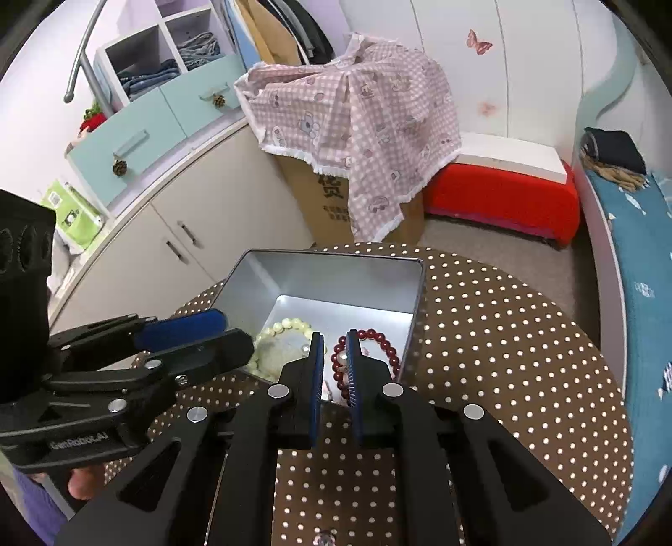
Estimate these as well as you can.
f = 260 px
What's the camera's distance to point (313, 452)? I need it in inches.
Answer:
Approximately 6.1 inches.
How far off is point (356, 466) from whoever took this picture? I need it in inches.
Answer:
Approximately 5.5 inches.
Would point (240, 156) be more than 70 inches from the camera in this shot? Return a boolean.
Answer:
False
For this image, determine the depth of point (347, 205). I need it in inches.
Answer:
Approximately 37.3 inches.
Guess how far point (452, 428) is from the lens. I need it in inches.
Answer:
Approximately 2.5 inches.
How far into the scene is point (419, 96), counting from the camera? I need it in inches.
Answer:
Approximately 29.1 inches.
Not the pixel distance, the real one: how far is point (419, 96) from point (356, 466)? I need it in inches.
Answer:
Approximately 41.1 inches.
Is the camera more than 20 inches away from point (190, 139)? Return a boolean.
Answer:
True
